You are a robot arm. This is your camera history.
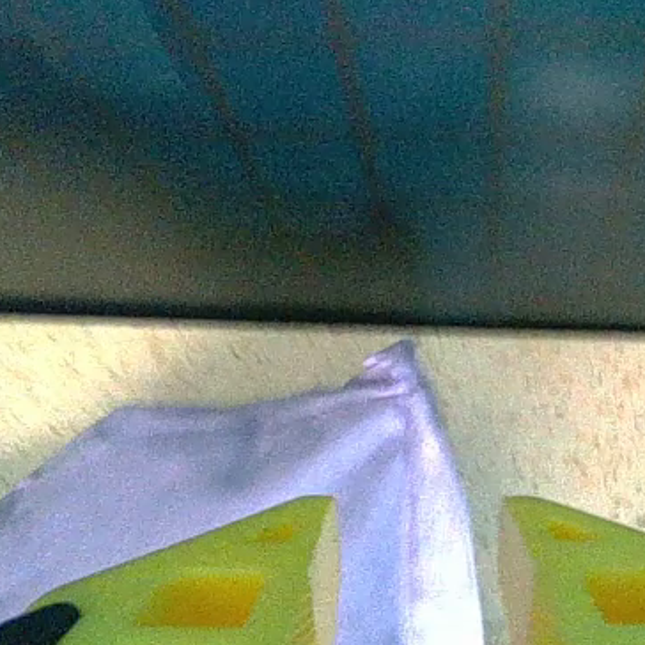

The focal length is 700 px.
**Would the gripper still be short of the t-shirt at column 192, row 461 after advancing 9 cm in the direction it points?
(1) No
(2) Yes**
(2)

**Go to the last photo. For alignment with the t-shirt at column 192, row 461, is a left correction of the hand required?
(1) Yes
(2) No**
(1)

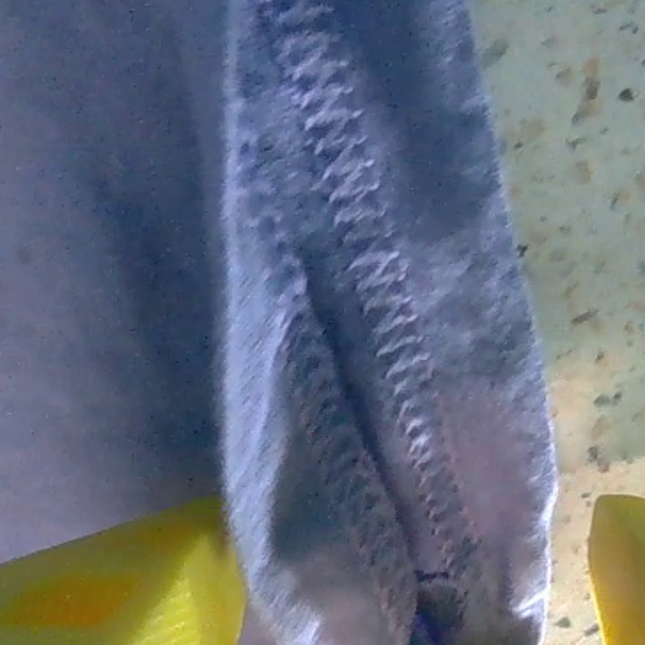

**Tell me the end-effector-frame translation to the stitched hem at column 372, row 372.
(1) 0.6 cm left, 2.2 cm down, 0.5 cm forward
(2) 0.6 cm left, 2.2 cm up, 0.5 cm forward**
(2)

